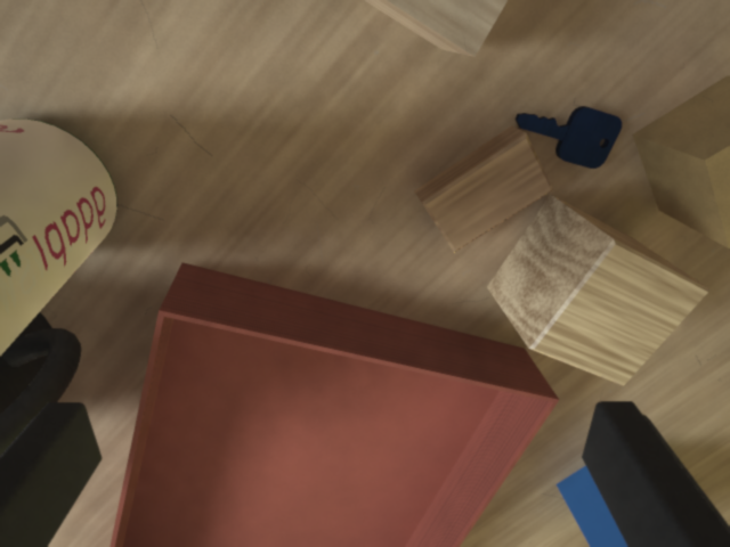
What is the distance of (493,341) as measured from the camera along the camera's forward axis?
24.3 centimetres

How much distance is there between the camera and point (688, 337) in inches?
10.19

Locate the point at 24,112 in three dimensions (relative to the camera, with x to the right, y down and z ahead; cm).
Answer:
(-12.0, -5.7, 17.1)

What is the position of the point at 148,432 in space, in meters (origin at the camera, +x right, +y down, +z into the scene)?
(-0.108, 0.079, 0.242)

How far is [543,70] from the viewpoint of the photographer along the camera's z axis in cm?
18.5

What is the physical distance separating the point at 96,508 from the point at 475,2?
303 millimetres

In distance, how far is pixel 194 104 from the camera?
17.6 cm

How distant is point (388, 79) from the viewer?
0.591ft

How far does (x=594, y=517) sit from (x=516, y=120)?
22.8 centimetres

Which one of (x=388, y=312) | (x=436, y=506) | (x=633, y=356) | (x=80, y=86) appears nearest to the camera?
(x=80, y=86)

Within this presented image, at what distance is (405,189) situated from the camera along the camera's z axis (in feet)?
0.660

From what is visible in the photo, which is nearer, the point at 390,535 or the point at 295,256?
the point at 295,256

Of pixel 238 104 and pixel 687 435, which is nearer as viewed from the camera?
pixel 238 104

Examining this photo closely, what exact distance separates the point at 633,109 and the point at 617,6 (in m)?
0.040

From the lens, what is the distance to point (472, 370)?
0.691ft

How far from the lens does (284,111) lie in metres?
0.181

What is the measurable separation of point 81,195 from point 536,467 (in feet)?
0.916
